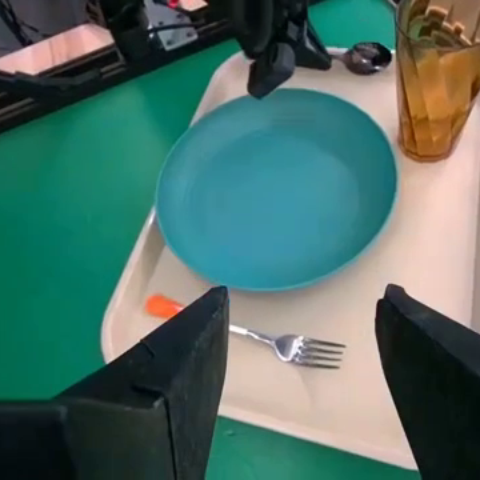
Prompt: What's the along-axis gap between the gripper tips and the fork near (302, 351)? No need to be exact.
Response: 23 cm

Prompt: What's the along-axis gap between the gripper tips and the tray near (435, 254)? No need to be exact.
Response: 28 cm

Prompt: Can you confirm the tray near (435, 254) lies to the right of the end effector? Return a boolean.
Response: True

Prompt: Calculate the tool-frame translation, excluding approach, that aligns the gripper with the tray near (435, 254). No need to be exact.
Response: 14 cm right, 10 cm down

